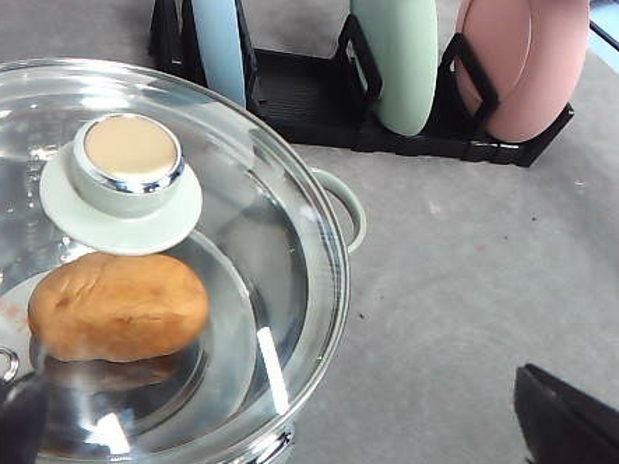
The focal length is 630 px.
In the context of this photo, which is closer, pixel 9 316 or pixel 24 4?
pixel 9 316

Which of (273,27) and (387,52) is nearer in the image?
(387,52)

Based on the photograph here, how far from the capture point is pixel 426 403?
47.3 cm

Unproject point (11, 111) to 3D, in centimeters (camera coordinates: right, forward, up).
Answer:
(-16.4, 34.6, 6.6)

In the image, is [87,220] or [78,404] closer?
[87,220]

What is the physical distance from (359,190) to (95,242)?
36.1cm

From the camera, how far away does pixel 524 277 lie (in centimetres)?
59.5

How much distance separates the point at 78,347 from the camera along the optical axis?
1.089 feet

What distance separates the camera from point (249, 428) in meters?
0.277

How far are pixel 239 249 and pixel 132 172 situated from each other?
0.536ft

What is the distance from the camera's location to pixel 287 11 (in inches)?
29.72

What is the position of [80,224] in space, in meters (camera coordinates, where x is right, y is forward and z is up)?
(-0.096, 0.265, 0.003)

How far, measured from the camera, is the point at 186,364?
389 mm

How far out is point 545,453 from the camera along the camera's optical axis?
108 mm

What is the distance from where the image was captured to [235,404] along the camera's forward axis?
14.56 inches

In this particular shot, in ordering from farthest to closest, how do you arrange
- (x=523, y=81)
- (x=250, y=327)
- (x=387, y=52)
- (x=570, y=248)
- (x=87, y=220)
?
(x=570, y=248), (x=523, y=81), (x=387, y=52), (x=250, y=327), (x=87, y=220)

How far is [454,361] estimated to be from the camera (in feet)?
1.662

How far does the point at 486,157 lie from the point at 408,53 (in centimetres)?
19.9

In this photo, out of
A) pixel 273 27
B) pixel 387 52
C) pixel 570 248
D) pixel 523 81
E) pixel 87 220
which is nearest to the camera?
pixel 87 220

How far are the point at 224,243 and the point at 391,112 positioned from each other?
244 mm

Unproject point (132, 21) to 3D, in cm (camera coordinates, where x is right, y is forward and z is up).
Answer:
(-17.9, 63.8, 21.2)

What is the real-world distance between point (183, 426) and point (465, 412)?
225 mm

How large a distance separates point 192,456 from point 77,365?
0.432ft
